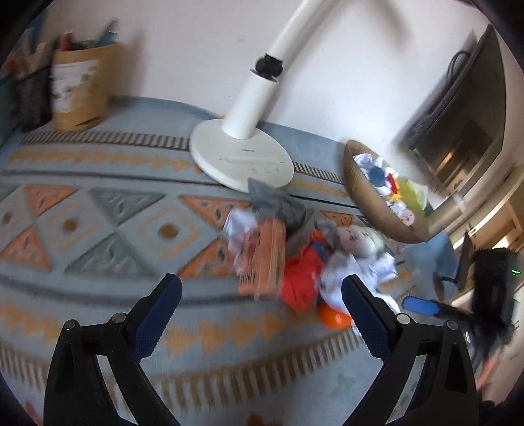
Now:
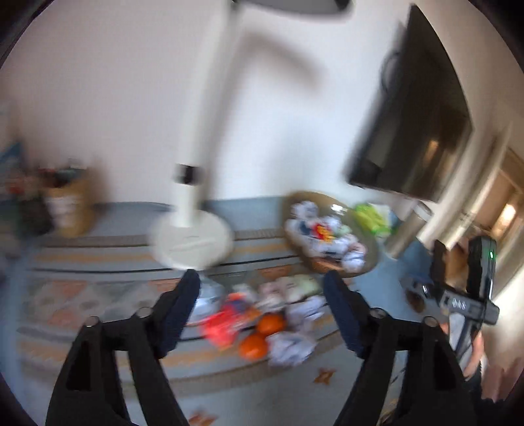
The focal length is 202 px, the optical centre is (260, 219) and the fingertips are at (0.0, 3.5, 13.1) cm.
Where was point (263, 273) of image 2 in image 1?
[327, 216]
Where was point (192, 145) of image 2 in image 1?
[292, 35]
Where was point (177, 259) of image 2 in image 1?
[227, 172]
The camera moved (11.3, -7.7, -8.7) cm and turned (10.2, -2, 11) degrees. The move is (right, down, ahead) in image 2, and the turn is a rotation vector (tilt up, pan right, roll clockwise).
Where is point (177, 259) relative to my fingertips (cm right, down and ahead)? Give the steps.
Match in image 1: (227, 172)
Lens distortion: too large to triangulate
Estimated depth ~ 32.9 cm
Right of the camera ~ -14.6 cm
Down from the camera ~ 6.9 cm
Offset = (right, down, depth) - fingertips = (-14.6, 6.9, 32.9) - (0.0, 3.5, 13.1) = (-14.6, 3.4, 19.8) cm
Is that point where the fingertips would close? no
